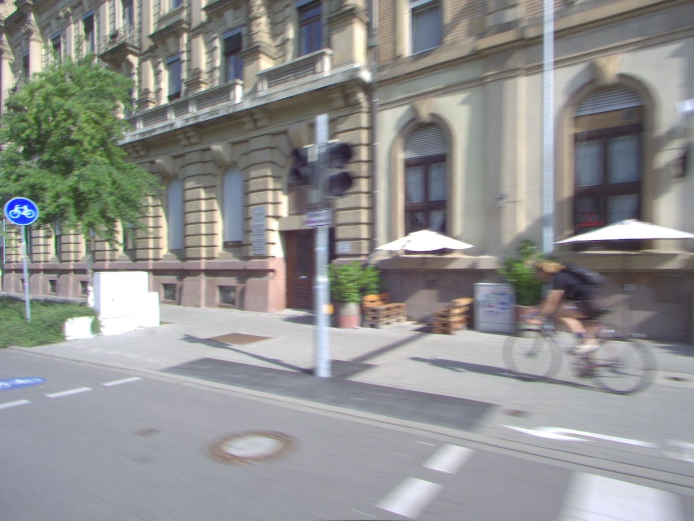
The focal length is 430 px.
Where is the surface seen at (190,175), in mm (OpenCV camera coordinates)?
(-5778, -3029, 16083)

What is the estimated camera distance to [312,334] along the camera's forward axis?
952 centimetres

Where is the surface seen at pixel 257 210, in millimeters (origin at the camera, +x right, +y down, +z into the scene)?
(-2876, -1540, 13968)

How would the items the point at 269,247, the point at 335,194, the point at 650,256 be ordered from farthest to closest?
the point at 269,247 → the point at 650,256 → the point at 335,194

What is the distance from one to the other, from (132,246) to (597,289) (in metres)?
19.6

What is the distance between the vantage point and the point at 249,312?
13472 millimetres

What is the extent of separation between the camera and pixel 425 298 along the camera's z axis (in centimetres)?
1078

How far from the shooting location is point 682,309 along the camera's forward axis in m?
7.75

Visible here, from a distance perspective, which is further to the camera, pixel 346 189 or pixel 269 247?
pixel 269 247

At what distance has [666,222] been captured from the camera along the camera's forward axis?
7916mm

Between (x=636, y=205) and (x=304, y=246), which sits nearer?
(x=636, y=205)

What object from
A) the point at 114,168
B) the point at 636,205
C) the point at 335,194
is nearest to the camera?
the point at 335,194

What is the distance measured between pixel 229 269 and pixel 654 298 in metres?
12.3

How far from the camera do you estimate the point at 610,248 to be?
337 inches

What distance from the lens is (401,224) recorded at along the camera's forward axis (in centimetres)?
1126

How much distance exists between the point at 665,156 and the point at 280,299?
10656 mm

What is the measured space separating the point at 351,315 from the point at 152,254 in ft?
36.3

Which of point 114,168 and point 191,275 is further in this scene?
point 191,275

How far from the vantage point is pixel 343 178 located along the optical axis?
5.96m

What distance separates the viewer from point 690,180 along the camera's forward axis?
304 inches

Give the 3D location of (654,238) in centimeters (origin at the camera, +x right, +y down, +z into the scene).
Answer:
(523, -36, 706)

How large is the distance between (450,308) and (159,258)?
12418mm

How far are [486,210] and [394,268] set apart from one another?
2.73m
